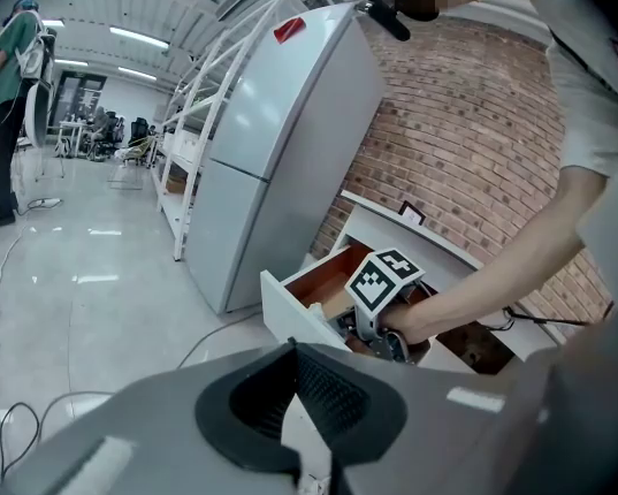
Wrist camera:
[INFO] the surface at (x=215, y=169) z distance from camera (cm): 70.4
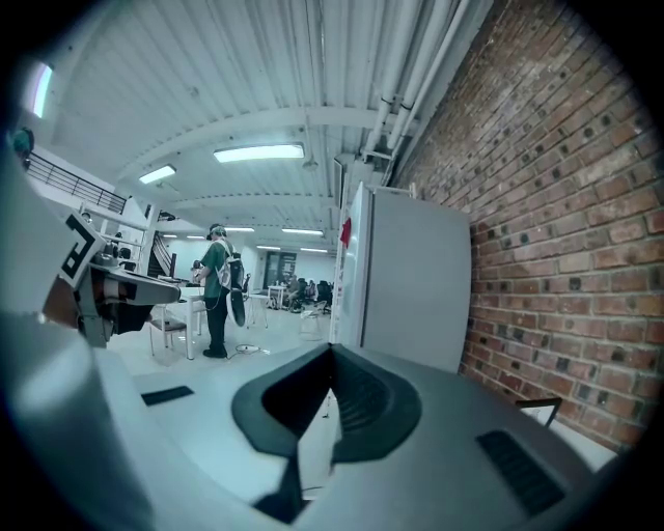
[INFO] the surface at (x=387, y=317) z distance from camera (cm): 53.9
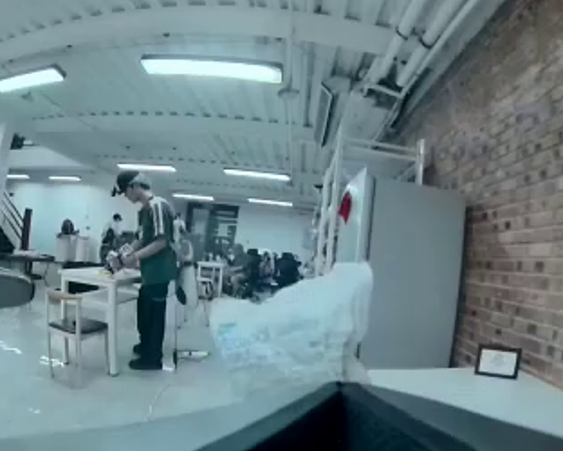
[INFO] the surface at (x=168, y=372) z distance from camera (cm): 210.0
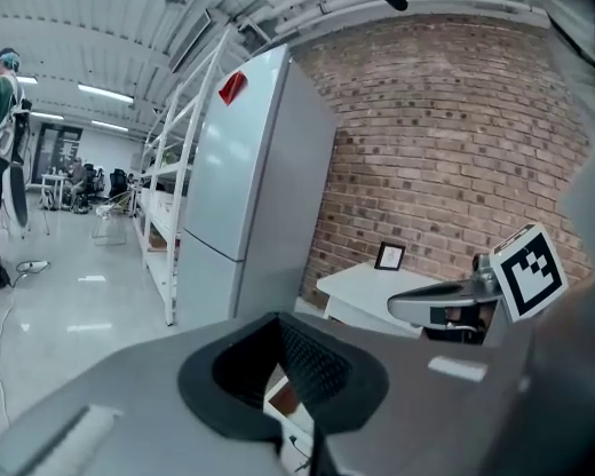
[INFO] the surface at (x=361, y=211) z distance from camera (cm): 91.9
